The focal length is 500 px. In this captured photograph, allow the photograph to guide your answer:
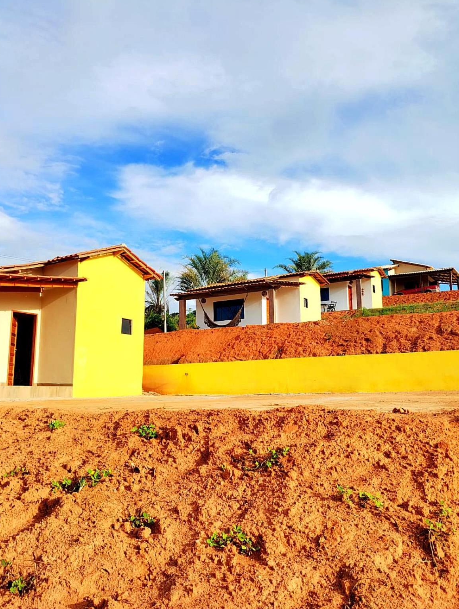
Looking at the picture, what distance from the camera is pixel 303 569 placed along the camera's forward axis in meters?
3.87

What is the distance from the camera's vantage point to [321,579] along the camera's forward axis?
3.79 metres

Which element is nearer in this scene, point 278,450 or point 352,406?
point 278,450

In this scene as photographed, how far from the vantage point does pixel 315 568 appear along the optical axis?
12.7 feet

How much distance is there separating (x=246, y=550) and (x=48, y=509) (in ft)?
6.76

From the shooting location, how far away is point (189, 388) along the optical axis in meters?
18.3

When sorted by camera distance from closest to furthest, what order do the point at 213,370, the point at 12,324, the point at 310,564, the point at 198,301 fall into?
the point at 310,564, the point at 12,324, the point at 213,370, the point at 198,301

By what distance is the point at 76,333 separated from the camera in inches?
587

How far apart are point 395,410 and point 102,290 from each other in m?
11.1

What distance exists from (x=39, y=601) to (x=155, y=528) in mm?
1045

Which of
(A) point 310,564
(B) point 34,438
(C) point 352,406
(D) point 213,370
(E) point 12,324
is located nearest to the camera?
(A) point 310,564

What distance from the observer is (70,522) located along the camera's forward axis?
4.62 meters

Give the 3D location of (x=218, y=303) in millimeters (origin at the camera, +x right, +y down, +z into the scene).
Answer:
(-663, -52, 29325)

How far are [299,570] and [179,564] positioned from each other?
0.95 m

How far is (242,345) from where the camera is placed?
22.2 metres

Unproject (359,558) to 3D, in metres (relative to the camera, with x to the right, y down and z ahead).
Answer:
(1.02, 2.00, 3.95)

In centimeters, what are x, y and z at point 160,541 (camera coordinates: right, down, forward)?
(-59, 203, 429)

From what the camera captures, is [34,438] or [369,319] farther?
[369,319]

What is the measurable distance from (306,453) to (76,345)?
36.1ft

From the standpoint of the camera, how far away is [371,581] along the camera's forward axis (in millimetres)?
3733

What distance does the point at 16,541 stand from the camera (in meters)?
4.47

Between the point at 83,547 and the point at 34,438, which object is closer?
the point at 83,547

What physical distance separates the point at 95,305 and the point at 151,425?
10.1 meters
